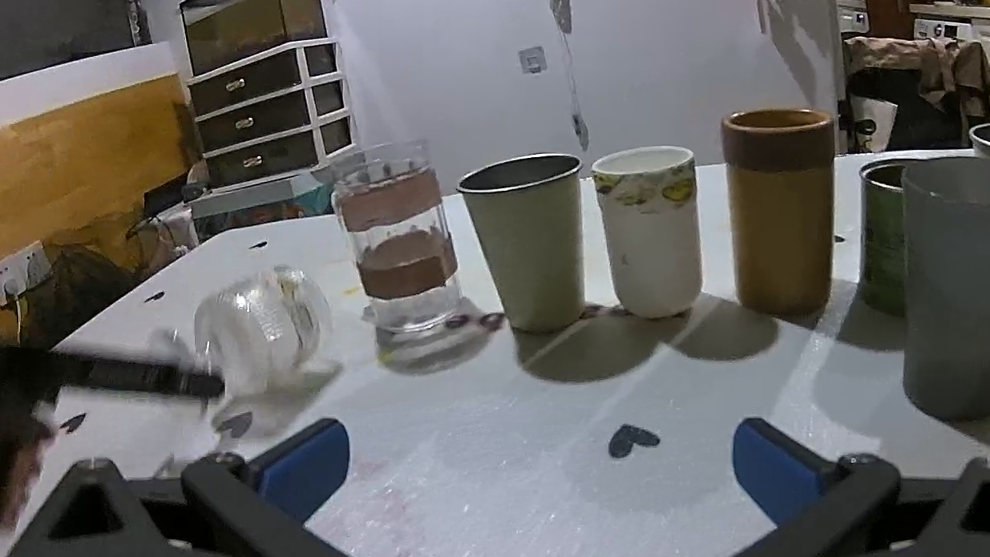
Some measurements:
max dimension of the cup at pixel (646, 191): 109 mm
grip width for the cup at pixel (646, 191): 56 mm
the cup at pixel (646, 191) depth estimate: 328 mm
